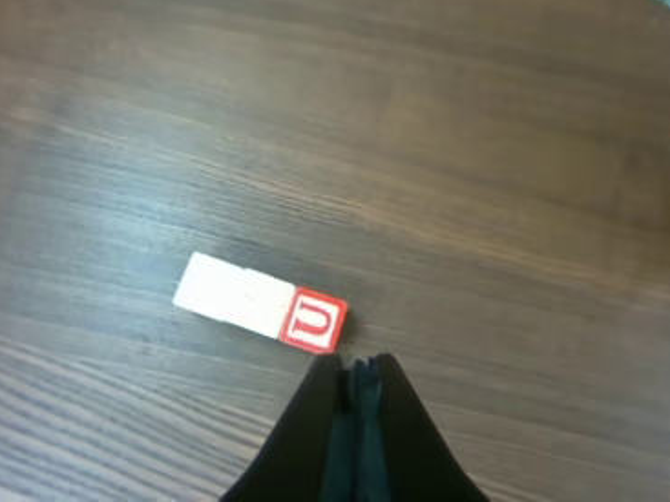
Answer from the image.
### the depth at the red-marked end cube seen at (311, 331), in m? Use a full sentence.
Measured from the camera, the red-marked end cube seen at (311, 331) is 0.319 metres away.

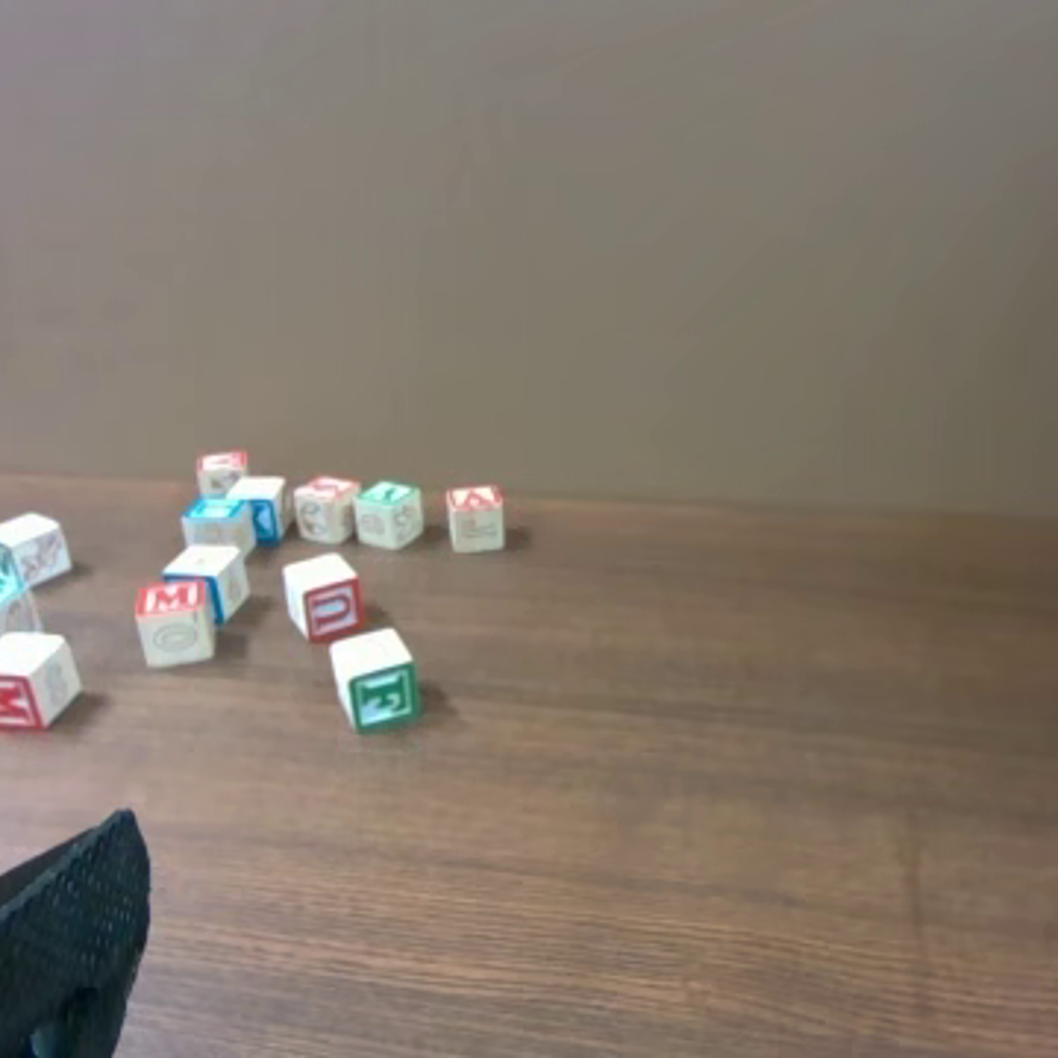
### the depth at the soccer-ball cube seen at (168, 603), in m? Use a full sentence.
Measured from the camera, the soccer-ball cube seen at (168, 603) is 0.458 metres away.

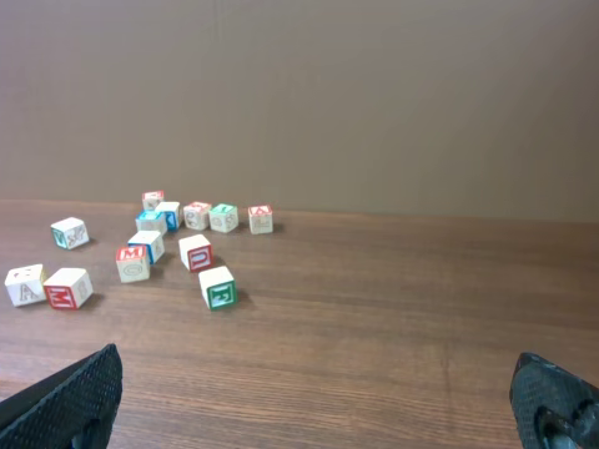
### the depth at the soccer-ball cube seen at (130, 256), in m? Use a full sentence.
Measured from the camera, the soccer-ball cube seen at (130, 256) is 0.457 metres away.

